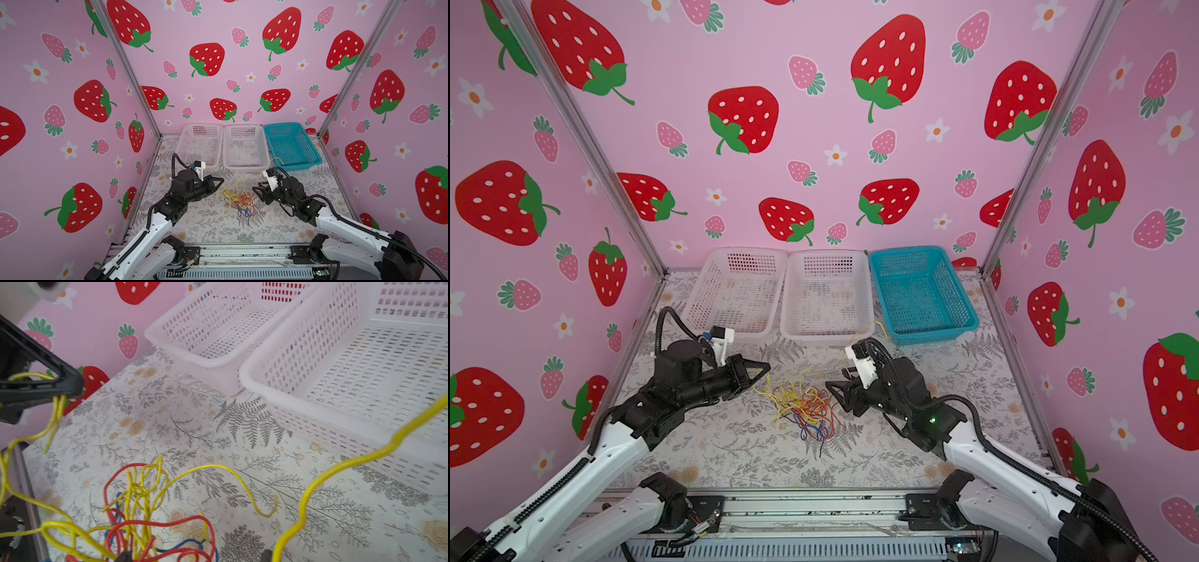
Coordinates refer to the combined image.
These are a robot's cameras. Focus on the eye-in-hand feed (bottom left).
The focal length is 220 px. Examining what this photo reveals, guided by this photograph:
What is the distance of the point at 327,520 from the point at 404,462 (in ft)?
0.302

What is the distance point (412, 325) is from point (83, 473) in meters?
0.624

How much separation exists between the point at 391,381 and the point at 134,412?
46.2 centimetres

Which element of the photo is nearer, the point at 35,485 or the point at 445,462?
the point at 445,462

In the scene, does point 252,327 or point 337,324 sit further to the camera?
point 252,327

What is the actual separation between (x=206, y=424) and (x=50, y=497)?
0.327m

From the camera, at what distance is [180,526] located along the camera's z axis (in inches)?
11.53

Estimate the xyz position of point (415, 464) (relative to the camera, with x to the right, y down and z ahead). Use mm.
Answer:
(167, 37, 220)

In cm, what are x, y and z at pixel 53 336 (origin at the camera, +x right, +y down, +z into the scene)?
(-43.6, -20.3, 53.1)

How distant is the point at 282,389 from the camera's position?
1.168 ft

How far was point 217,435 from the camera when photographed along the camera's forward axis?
38.2 centimetres

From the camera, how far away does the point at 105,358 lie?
641 mm

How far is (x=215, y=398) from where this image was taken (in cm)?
44.2

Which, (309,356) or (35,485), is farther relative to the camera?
(35,485)

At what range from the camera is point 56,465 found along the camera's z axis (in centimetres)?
43.6

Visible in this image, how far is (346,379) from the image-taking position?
1.256 feet

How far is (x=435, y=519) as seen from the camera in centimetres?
24.4

